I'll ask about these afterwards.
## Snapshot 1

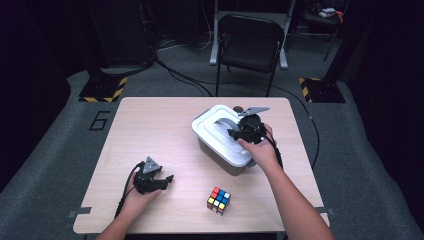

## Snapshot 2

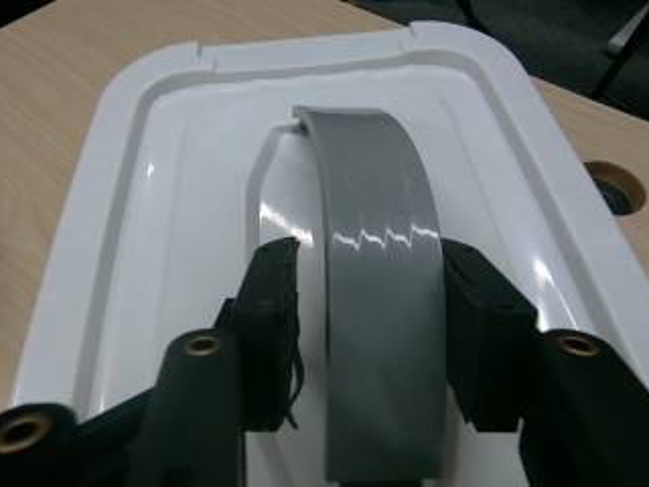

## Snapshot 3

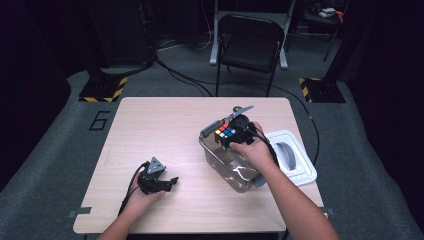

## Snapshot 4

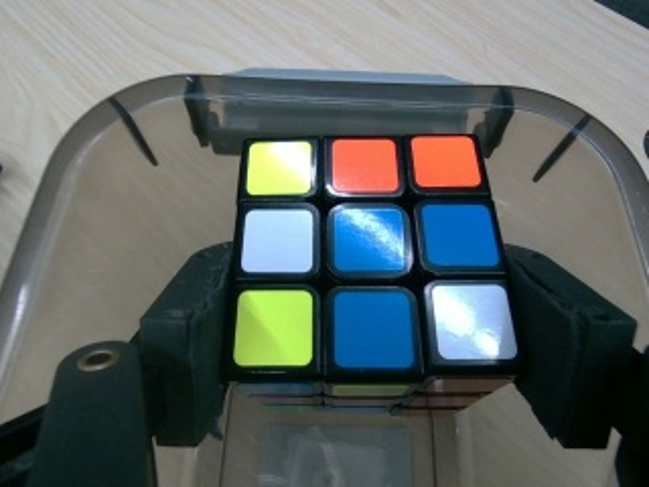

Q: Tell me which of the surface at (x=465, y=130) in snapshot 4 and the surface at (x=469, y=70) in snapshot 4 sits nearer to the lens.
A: The surface at (x=465, y=130) in snapshot 4
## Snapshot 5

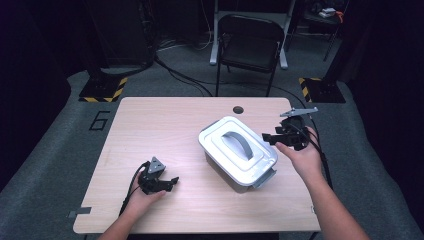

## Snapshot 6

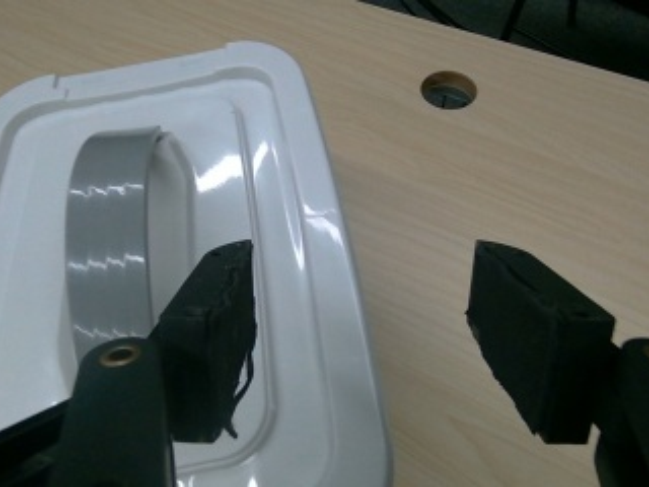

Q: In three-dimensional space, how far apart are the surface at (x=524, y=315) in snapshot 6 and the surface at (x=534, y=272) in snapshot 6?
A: 1.0 centimeters
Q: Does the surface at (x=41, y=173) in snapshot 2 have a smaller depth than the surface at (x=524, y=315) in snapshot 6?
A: No
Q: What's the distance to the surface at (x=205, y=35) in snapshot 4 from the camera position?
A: 31.5 centimeters
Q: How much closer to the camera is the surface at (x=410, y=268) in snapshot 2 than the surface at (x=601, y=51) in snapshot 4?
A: 21.6 centimeters
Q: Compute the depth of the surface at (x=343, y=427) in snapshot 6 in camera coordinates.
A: 14.3 centimeters
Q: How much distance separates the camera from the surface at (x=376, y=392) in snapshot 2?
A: 9.0 centimeters
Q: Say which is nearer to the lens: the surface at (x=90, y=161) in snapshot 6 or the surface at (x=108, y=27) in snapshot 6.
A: The surface at (x=90, y=161) in snapshot 6
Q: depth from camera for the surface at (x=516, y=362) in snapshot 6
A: 8.0 centimeters
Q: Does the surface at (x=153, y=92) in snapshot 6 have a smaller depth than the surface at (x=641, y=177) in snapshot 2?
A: Yes
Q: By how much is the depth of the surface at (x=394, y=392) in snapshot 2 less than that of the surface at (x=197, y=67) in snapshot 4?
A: 21.2 centimeters
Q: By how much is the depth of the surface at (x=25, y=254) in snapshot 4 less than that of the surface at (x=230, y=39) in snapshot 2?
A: 30.9 centimeters
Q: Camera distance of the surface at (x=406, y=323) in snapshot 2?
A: 9.2 centimeters
